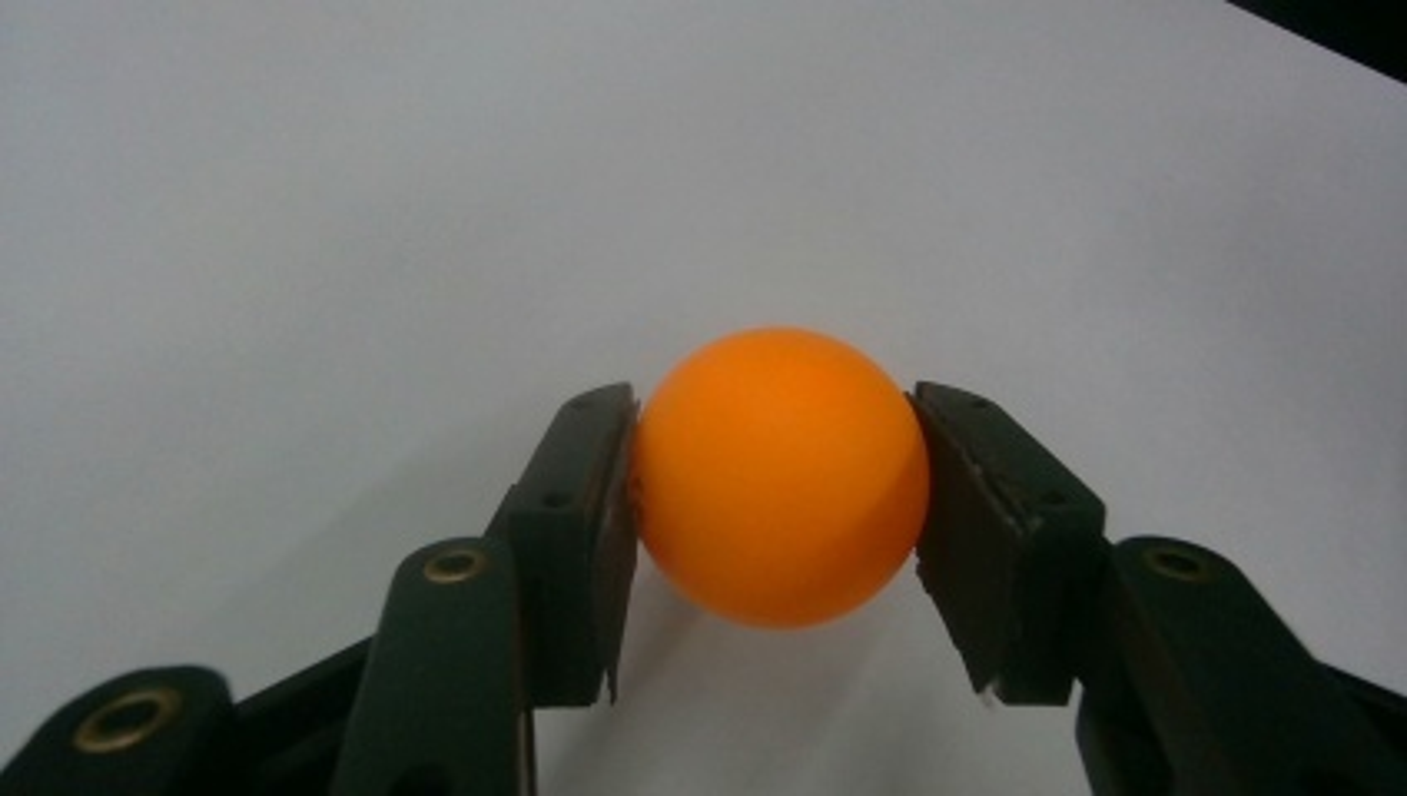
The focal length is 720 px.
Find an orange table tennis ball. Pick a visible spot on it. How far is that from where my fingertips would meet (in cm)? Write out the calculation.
Where the fingertips would meet: pixel (765, 446), depth ≈ 11.4 cm
Orange table tennis ball: pixel (778, 465), depth ≈ 7.1 cm
Ahead = object depth - fingertip depth = 7.1 - 11.4 = -4.3 cm
Right of the fingertips ≈ -0.2 cm
Down from the fingertips ≈ -0.1 cm
Straight-line distance = sqrt(ahead^2 + right^2 + down^2) = sqrt((-4.3)^2 + (-0.2)^2 + (-0.1)^2) = 4.3 cm
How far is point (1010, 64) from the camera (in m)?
0.246
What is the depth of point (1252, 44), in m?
0.283
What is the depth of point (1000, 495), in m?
0.071
